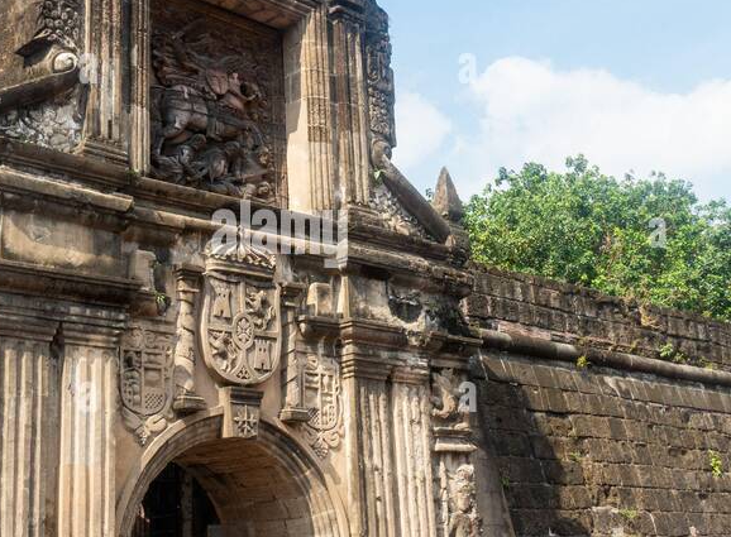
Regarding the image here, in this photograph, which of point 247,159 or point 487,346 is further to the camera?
point 487,346

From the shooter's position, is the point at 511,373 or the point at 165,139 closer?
the point at 165,139

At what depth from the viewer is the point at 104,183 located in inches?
361

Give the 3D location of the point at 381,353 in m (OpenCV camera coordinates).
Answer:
(0.14, 0.80, 10.87)

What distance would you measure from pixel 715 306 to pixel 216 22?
20399 mm

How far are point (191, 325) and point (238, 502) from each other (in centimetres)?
222

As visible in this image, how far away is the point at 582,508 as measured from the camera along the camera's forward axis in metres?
15.2

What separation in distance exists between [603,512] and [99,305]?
29.6ft

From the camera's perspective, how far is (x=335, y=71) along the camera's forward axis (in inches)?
461

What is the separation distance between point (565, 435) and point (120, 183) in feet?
27.5

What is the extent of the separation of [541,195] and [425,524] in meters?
21.0

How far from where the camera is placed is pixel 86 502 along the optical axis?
8.38 metres

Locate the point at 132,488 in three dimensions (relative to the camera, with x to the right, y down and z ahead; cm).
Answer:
(-182, 172, 881)

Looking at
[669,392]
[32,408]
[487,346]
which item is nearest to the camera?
[32,408]

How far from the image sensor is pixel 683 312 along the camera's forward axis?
19089mm

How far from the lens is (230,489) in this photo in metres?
10.8

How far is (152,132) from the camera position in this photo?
10334mm

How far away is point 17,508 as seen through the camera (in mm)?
7942

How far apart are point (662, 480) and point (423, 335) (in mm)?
7059

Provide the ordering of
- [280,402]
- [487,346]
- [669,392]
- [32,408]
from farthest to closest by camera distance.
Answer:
1. [669,392]
2. [487,346]
3. [280,402]
4. [32,408]

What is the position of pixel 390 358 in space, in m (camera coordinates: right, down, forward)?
(0.23, 0.86, 10.96)

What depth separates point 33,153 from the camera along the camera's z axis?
873 cm
